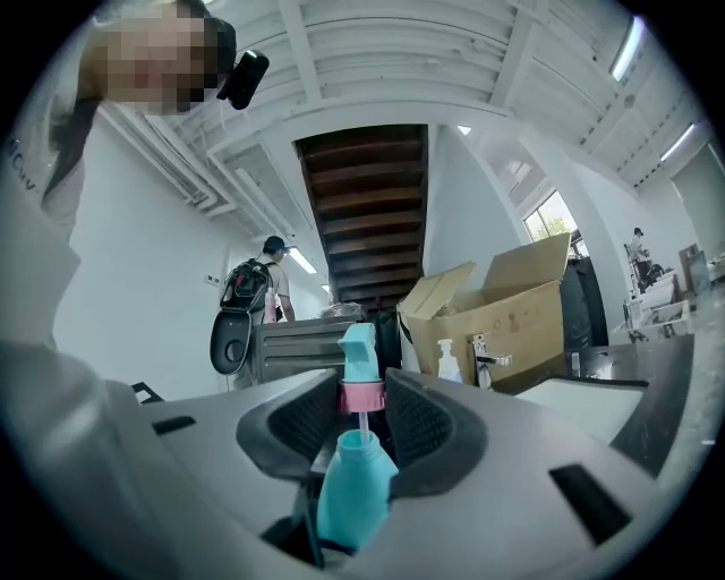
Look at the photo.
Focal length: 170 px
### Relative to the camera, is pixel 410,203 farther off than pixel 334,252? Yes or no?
no

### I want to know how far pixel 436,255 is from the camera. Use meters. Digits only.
1.94

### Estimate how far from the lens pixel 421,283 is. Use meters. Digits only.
0.94

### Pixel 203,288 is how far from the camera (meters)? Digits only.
1.50

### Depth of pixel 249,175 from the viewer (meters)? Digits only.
1.31

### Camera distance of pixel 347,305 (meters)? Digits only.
1.65

